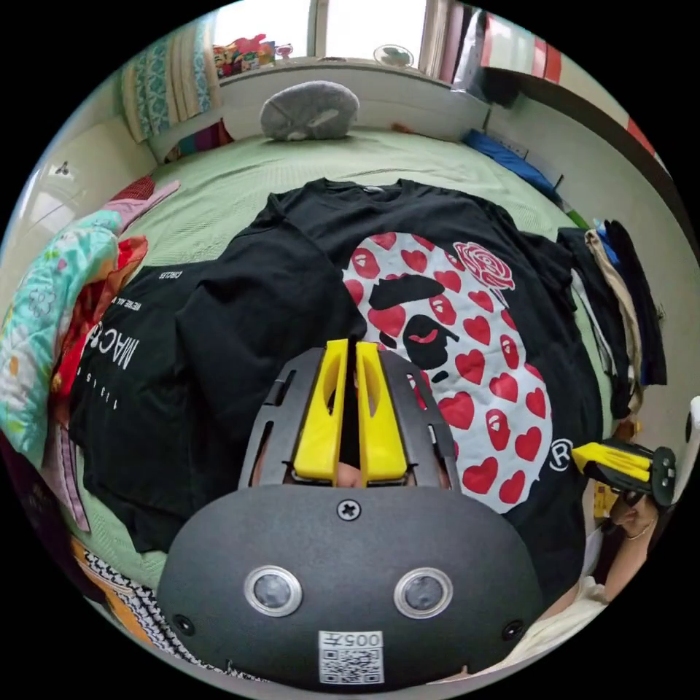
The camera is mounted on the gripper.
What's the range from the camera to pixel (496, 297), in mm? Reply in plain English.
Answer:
Seen from the camera, pixel (496, 297) lies at a depth of 237 millimetres.
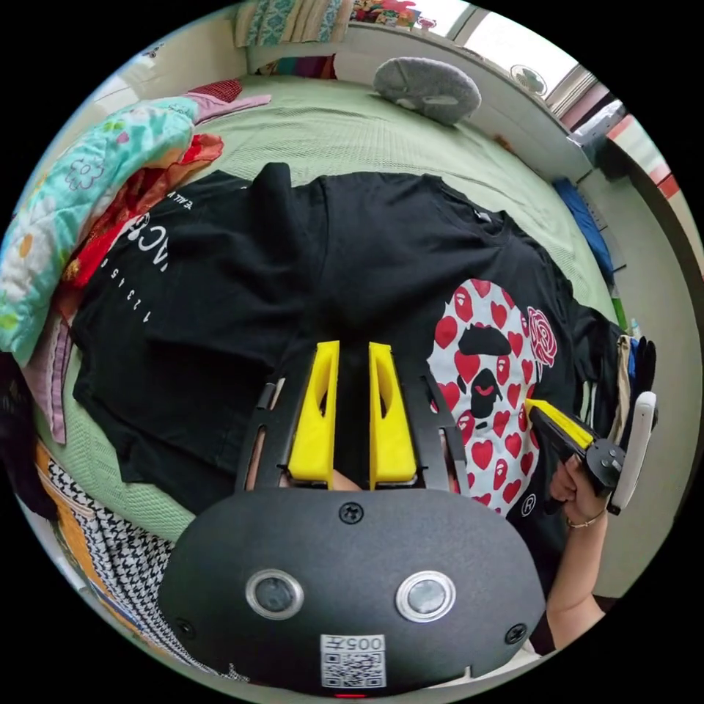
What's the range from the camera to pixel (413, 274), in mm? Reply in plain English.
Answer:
Seen from the camera, pixel (413, 274) lies at a depth of 204 millimetres.
